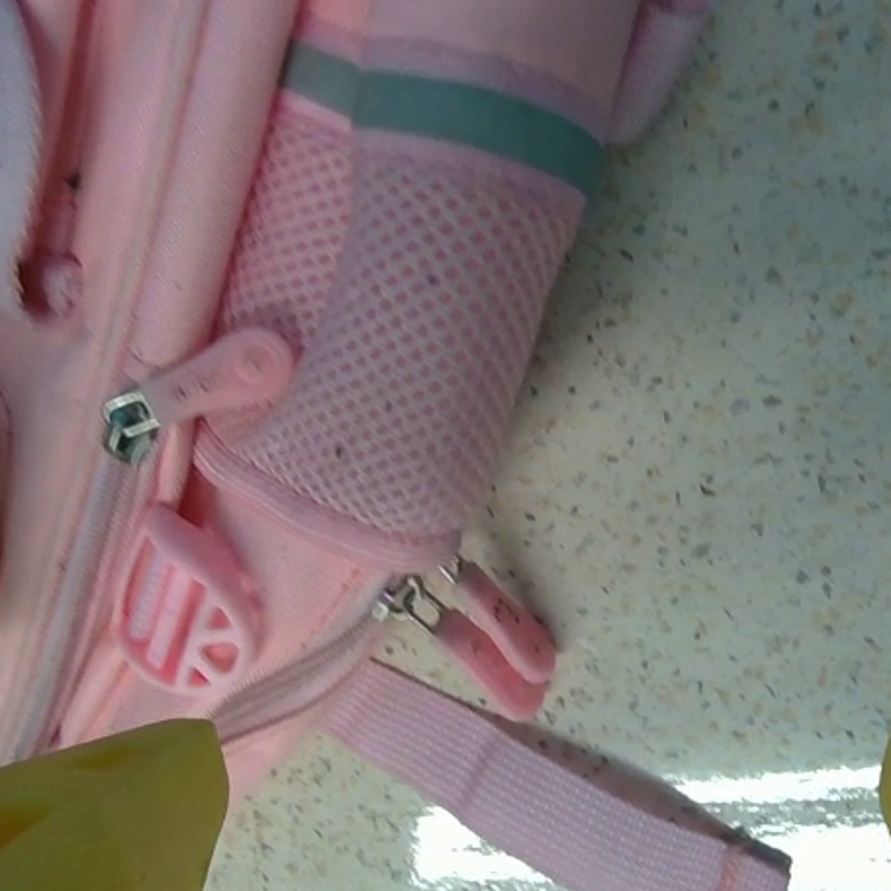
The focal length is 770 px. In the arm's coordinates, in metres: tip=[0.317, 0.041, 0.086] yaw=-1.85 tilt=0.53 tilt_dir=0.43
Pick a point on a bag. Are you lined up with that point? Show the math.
Bag: at (237, 239)
Going straight down, the gripper lands at: (675, 610)
Offset right in the picture: about -0.076 m
Offset up in the picture: about 0.077 m
Picture right, in the arm's axes = (cos(yaw), sin(yaw)) = (cos(-1.85), sin(-1.85)) = (-0.276, -0.961)
Picture up, in the arm's axes = (-sin(yaw), cos(yaw)) = (0.961, -0.276)
Move = offset right * picture right + offset up * picture up = -0.076 * (-0.276, -0.961) + 0.077 * (0.961, -0.276) = (0.095, 0.052) m
New position = tip + move = (0.317, 0.041) + (0.095, 0.052) = (0.412, 0.093) m
Distance to move = sqrt(0.095^2 + 0.052^2) = 0.108 m
Lined up (within 0.02 m)? 0.108 >= 0.02, so no
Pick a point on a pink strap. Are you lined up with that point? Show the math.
Pink strap: at (668, 876)
Going straight down, the gripper lands at: (675, 610)
Offset right in the picture: about -0.001 m
Offset up in the picture: about -0.061 m
Picture right, in the arm's axes = (cos(yaw), sin(yaw)) = (cos(-1.85), sin(-1.85)) = (-0.276, -0.961)
Picture up, in the arm's axes = (-sin(yaw), cos(yaw)) = (0.961, -0.276)
Move = offset right * picture right + offset up * picture up = -0.001 * (-0.276, -0.961) + (-0.061) * (0.961, -0.276) = (-0.058, 0.018) m
New position = tip + move = (0.317, 0.041) + (-0.058, 0.018) = (0.259, 0.059) m
Distance to move = sqrt((-0.058)^2 + 0.018^2) = 0.061 m
Lined up (within 0.02 m)? 0.061 >= 0.02, so no
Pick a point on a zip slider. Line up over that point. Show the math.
Zip slider: at (243, 371)
Going straight down, the gripper lands at: (675, 610)
Offset right in the picture: about -0.073 m
Offset up in the picture: about 0.052 m
Picture right, in the arm's axes = (cos(yaw), sin(yaw)) = (cos(-1.85), sin(-1.85)) = (-0.276, -0.961)
Picture up, in the arm's axes = (-sin(yaw), cos(yaw)) = (0.961, -0.276)
Move = offset right * picture right + offset up * picture up = -0.073 * (-0.276, -0.961) + 0.052 * (0.961, -0.276) = (0.070, 0.056) m
New position = tip + move = (0.317, 0.041) + (0.070, 0.056) = (0.387, 0.097) m
Distance to move = sqrt(0.070^2 + 0.056^2) = 0.090 m
Lined up already (within 0.02 m)? 0.090 >= 0.02, so no
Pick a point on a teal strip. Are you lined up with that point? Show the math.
Teal strip: at (455, 112)
Going straight down, the gripper lands at: (675, 610)
Offset right in the picture: about -0.025 m
Offset up in the picture: about 0.090 m
Picture right, in the arm's axes = (cos(yaw), sin(yaw)) = (cos(-1.85), sin(-1.85)) = (-0.276, -0.961)
Picture up, in the arm's axes = (-sin(yaw), cos(yaw)) = (0.961, -0.276)
Move = offset right * picture right + offset up * picture up = -0.025 * (-0.276, -0.961) + 0.090 * (0.961, -0.276) = (0.093, -0.001) m
New position = tip + move = (0.317, 0.041) + (0.093, -0.001) = (0.410, 0.040) m
Distance to move = sqrt(0.093^2 + (-0.001)^2) = 0.093 m
Lined up (within 0.02 m)? 0.093 >= 0.02, so no
